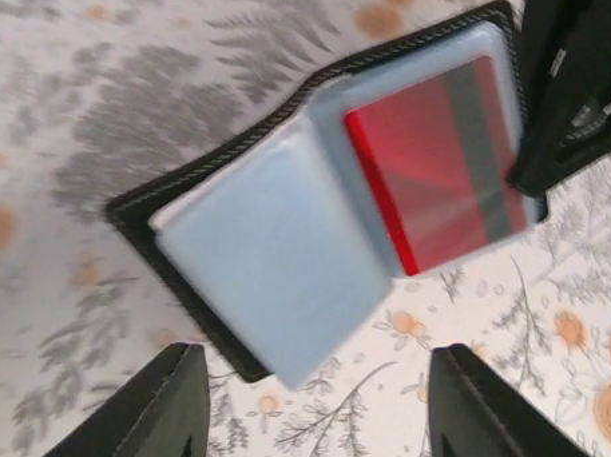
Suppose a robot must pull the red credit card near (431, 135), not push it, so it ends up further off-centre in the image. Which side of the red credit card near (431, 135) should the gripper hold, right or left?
Right.

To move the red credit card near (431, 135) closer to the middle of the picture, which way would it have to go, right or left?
Left.

